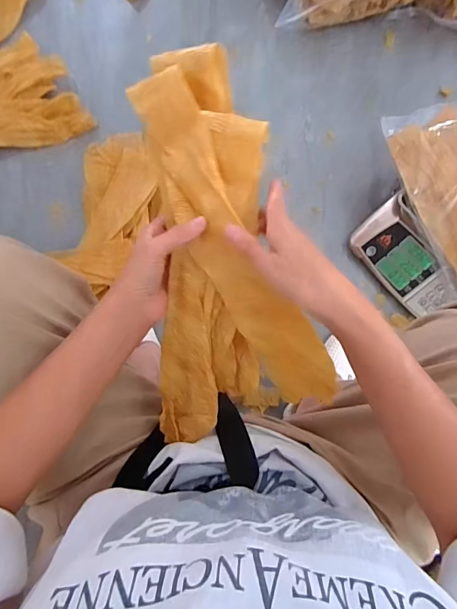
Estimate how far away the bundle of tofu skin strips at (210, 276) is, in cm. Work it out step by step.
Endpoints: (155, 56), (252, 408)
Physical size: about 36.0 cm
Size in pixels = sqrt((252 - 155)^2 + (408 - 56)^2) = 365 px
Focal length: about 390 px
Distance = focal length * physical size / size in pixels = 390 * 36.0 / 365 = 38.5 cm
